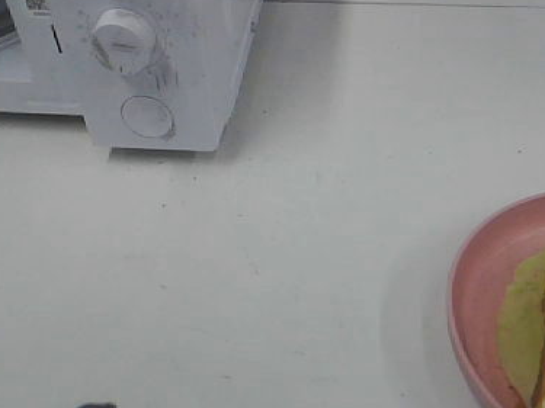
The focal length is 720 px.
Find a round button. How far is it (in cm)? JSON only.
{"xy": [147, 118], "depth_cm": 50.6}
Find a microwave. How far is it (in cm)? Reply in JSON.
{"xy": [128, 38], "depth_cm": 44.1}
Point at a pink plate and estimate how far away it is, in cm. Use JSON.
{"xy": [528, 227], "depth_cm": 47.0}
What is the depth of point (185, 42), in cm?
45.8
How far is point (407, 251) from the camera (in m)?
0.480
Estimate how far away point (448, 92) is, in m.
0.597
